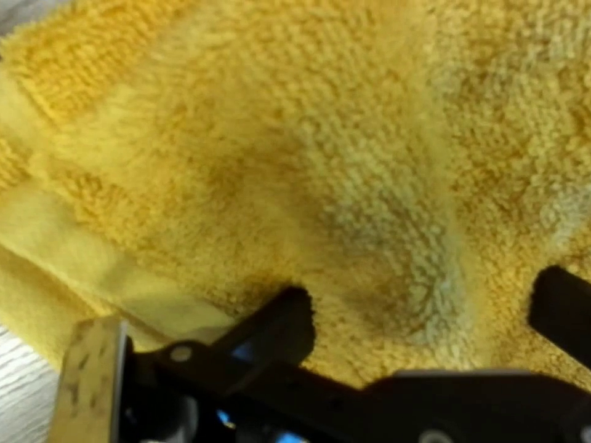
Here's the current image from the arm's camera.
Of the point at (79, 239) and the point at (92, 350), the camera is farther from the point at (79, 239).
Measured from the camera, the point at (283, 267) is 13.4 cm away.
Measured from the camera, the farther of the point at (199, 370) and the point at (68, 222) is the point at (68, 222).
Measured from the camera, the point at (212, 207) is 12.8 cm away.
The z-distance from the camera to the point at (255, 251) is 13.3 cm.
